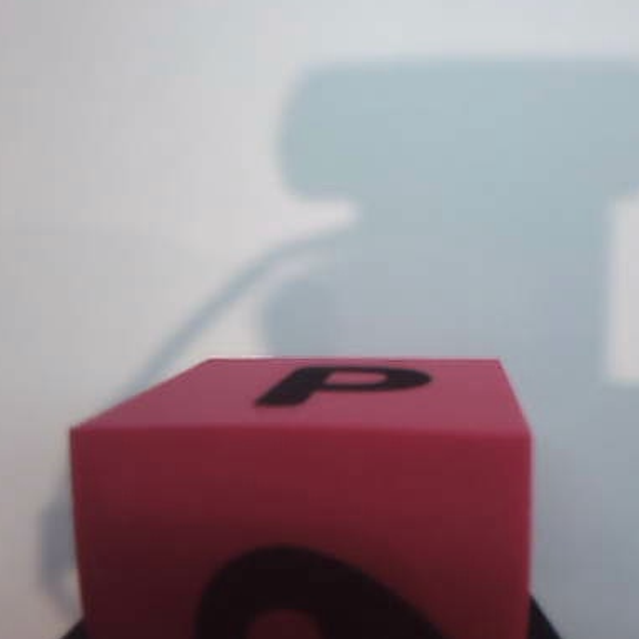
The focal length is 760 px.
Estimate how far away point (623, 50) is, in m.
0.155
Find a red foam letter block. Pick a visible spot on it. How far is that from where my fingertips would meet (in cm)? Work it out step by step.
Where the fingertips would meet: pixel (327, 595), depth: about 9.6 cm
Red foam letter block: pixel (301, 528), depth: about 7.8 cm
Ahead = object depth - fingertip depth = 7.8 - 9.6 = -1.8 cm
Right of the fingertips: about -0.1 cm
Down from the fingertips: about -1.4 cm
Total distance = sqrt(ahead^2 + right^2 + down^2) = sqrt((-1.8)^2 + (-0.1)^2 + (-1.4)^2) = 2.3 cm
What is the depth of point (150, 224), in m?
0.164
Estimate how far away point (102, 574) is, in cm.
8.1
